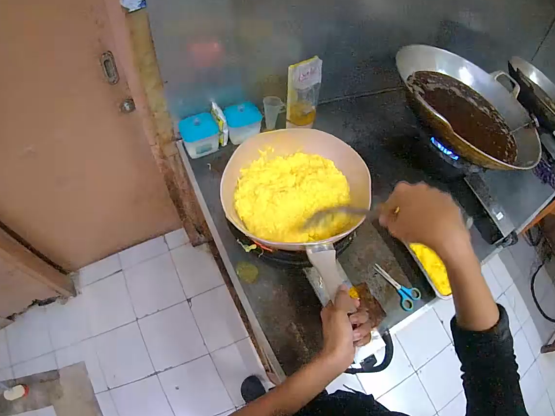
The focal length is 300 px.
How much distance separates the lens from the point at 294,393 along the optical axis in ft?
1.146

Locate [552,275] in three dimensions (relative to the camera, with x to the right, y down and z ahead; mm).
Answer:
(2130, 467, 1515)

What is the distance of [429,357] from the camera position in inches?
50.93

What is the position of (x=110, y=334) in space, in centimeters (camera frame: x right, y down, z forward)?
(-87.2, 63.9, 126.8)

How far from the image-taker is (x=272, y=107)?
2.828ft

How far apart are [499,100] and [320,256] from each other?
0.943 m

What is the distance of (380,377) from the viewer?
1295 millimetres

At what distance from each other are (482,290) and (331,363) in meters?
0.219

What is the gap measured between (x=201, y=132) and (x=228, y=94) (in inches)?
5.70

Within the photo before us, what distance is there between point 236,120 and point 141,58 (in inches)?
13.39

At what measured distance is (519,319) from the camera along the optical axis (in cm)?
136.7

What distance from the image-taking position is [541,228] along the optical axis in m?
1.807

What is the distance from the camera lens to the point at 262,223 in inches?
22.85

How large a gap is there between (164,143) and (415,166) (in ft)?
2.658

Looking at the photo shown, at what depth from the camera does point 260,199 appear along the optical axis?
23.39 inches

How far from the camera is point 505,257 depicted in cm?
158.3

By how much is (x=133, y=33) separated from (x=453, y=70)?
3.202 ft

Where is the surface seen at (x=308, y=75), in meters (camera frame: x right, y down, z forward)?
(0.088, -0.382, 0.796)
